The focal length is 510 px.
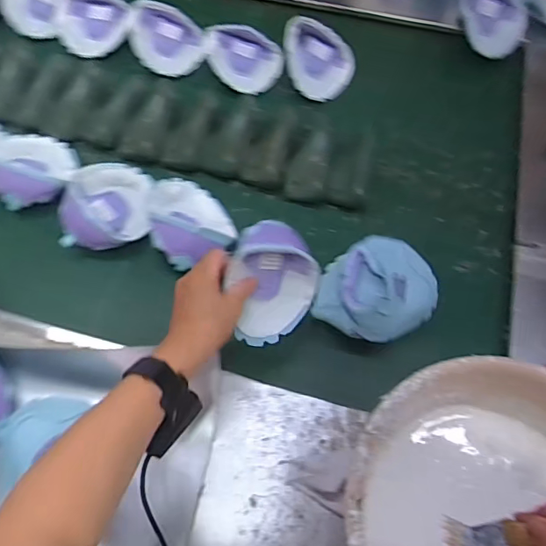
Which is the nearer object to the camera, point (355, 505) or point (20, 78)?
point (355, 505)

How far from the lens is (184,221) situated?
0.74m

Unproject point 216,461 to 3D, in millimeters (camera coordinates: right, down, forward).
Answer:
(-66, 219, 593)

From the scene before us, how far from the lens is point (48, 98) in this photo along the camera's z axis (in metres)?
0.89

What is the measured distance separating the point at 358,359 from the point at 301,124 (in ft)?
1.32

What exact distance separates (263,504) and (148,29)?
0.84 metres

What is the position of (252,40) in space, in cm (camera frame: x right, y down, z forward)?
(-3.8, -42.6, 93.3)

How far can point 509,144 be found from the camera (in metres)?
0.86

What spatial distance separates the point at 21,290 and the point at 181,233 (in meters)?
0.26

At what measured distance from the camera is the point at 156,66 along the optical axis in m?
0.93

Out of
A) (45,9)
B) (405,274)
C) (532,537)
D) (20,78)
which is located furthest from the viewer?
(45,9)

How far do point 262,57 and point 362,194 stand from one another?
1.243 ft

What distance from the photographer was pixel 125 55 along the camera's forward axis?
38.30 inches

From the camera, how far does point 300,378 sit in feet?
3.01

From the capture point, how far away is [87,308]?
73.8 centimetres

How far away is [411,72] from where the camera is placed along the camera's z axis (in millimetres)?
1001

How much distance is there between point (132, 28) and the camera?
963 millimetres

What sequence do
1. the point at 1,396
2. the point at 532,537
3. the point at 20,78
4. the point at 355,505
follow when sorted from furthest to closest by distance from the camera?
the point at 20,78
the point at 1,396
the point at 355,505
the point at 532,537

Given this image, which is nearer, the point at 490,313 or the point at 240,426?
the point at 240,426

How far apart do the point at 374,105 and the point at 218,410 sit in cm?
61.9

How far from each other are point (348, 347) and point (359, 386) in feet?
0.22

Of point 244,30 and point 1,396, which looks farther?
point 244,30

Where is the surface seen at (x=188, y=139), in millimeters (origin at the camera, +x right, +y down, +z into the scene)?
(-140, -222, 843)
